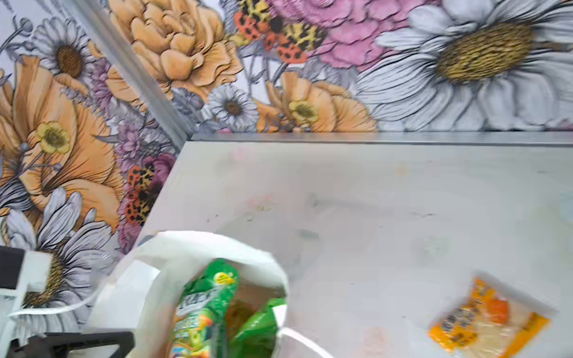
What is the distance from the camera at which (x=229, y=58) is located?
625mm

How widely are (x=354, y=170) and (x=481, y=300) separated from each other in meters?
0.273

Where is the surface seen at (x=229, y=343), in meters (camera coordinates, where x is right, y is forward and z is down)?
(-0.061, 0.315, 0.165)

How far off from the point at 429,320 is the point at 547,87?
0.336 meters

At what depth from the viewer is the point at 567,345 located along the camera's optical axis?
0.393 metres

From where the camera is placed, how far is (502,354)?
1.264 ft

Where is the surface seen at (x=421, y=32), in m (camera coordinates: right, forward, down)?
(0.176, 0.495, -0.181)

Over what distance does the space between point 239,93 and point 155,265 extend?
0.464 meters

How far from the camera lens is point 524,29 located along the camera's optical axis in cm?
46.2

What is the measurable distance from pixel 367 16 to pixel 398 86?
0.126 m

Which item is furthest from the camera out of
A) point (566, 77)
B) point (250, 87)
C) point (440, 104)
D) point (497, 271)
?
point (250, 87)

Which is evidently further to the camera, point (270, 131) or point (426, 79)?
point (270, 131)

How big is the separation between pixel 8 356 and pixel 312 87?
56.9cm

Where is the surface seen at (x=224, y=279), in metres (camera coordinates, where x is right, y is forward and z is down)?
(-0.063, 0.303, 0.095)

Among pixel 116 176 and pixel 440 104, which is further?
pixel 116 176

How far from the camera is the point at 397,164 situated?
1.934 ft

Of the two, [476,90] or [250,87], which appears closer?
[476,90]

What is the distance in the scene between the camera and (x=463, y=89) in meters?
0.548

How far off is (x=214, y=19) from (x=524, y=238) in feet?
1.825

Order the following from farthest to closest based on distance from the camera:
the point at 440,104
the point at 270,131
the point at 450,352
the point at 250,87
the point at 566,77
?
the point at 270,131 > the point at 250,87 > the point at 440,104 > the point at 566,77 > the point at 450,352

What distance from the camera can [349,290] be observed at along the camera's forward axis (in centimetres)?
48.9

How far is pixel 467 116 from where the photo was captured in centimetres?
58.3

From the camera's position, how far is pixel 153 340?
309 mm
